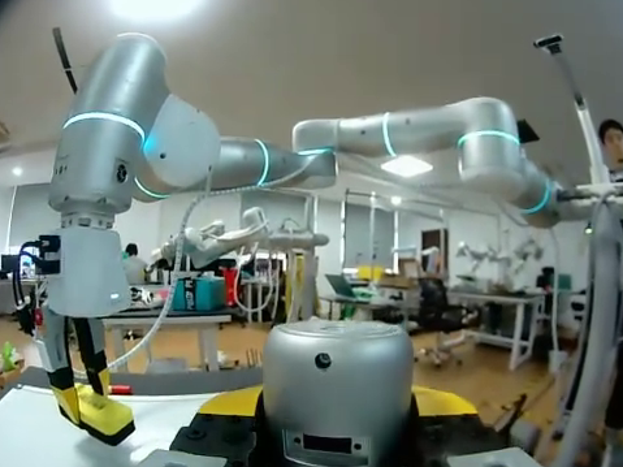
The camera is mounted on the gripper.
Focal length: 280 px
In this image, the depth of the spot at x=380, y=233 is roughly 495.8 centimeters.
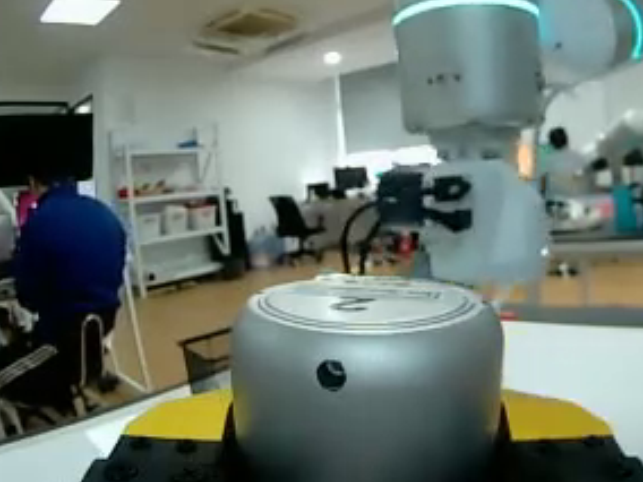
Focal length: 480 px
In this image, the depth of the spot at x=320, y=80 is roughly 630.9 centimeters.
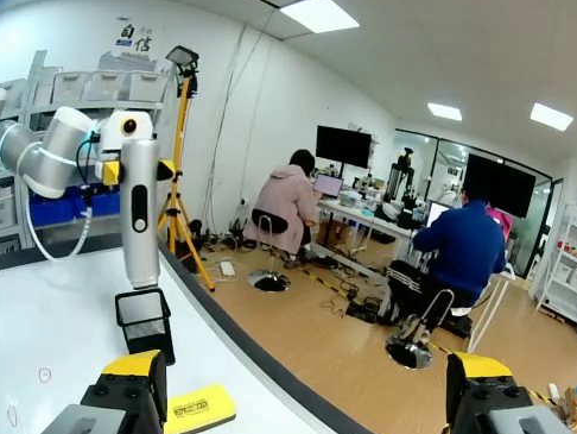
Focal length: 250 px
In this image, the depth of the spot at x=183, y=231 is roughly 184.8 centimeters.
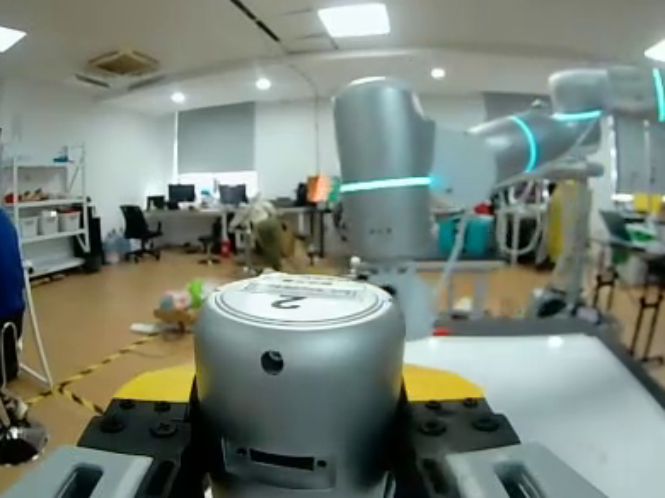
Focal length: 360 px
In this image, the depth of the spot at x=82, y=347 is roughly 203.1 centimeters.
